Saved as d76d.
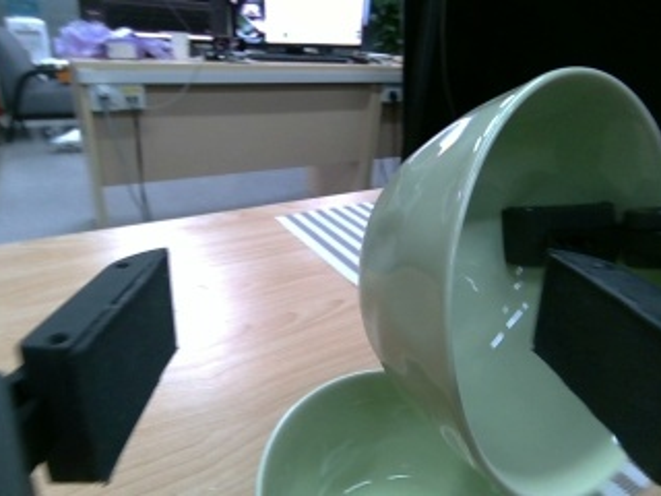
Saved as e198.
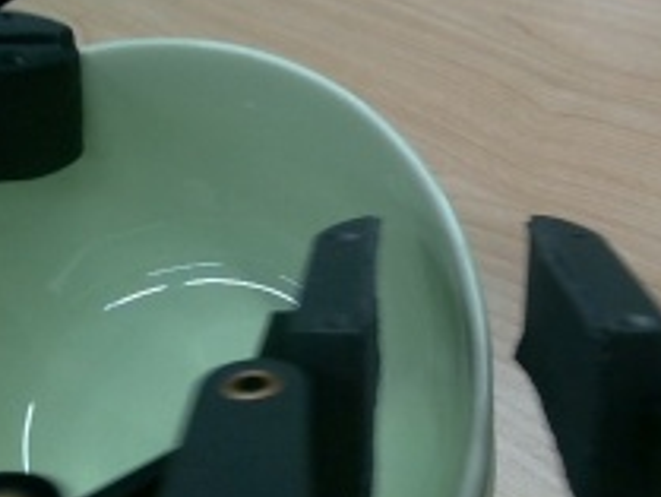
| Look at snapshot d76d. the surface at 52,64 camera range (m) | 3.081 |
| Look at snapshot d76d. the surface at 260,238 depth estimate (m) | 0.527 |
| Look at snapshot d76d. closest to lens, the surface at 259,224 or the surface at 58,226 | surface at 259,224 |
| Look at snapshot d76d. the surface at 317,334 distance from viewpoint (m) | 0.371 |
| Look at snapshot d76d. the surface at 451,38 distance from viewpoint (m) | 1.384 |
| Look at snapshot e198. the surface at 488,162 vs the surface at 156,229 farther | surface at 488,162 |
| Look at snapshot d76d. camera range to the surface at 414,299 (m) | 0.101 |
